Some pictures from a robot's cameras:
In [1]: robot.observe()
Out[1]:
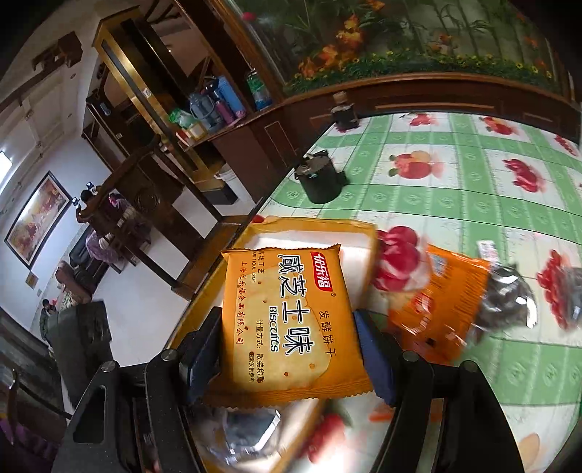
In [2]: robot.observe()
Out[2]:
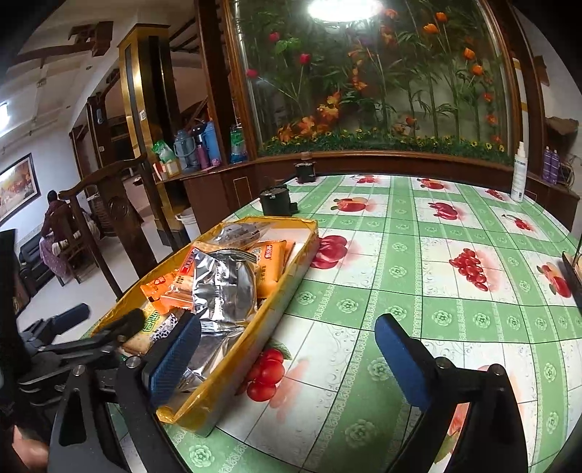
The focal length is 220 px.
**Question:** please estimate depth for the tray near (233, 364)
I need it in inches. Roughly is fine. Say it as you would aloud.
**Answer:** six inches

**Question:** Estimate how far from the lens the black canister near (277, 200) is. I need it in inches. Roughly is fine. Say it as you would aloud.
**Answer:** sixteen inches

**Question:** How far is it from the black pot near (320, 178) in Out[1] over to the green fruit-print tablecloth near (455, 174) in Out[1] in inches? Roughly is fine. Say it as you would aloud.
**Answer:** eight inches

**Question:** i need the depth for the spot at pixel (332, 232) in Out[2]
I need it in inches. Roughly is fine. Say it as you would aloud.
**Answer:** fourteen inches

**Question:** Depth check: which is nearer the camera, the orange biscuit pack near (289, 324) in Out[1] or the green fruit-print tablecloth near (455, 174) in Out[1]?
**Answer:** the orange biscuit pack

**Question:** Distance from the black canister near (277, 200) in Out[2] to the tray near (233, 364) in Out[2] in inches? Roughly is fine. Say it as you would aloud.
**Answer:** thirteen inches

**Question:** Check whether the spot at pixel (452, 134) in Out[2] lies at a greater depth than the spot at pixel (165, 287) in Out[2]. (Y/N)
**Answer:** Y

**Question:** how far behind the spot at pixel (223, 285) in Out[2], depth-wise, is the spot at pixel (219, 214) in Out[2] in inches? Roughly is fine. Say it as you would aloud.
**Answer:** fifty-six inches

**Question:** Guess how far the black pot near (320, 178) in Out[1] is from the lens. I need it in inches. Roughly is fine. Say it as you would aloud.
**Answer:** twelve inches

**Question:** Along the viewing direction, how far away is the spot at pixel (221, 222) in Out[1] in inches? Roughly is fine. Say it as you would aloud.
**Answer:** forty inches

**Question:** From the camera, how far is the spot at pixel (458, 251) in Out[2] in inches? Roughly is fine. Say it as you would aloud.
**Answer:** ten inches

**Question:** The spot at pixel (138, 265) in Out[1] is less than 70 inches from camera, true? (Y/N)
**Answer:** N

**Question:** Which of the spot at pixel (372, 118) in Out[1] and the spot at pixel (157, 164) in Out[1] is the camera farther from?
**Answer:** the spot at pixel (157, 164) in Out[1]

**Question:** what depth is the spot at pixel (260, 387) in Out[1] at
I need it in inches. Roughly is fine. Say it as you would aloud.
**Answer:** three inches

